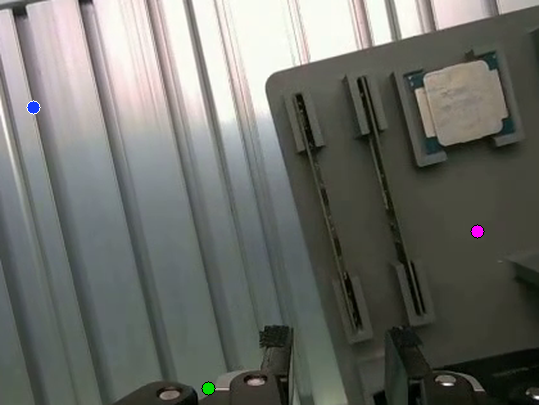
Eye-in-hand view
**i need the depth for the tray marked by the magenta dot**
29.2 centimeters

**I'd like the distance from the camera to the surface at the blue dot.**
31.3 centimeters

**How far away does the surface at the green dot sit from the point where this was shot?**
31.5 centimeters

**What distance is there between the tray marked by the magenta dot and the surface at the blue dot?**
27.7 centimeters

